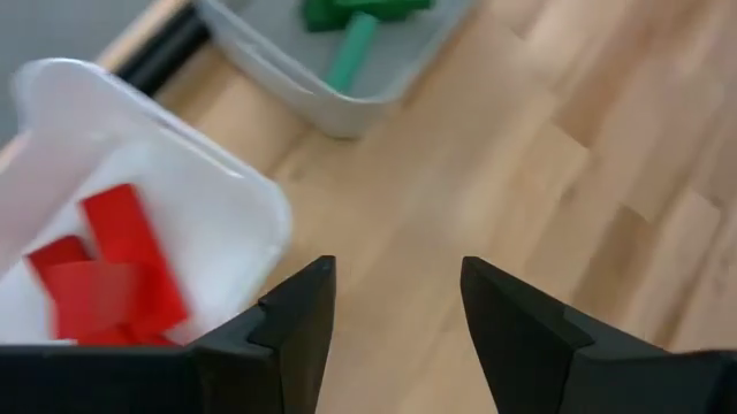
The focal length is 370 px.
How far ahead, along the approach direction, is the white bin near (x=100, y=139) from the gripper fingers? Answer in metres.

0.127 metres

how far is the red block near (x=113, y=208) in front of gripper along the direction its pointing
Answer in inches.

4.3 inches

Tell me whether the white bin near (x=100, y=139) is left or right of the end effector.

left

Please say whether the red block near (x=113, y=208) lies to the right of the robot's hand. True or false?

false

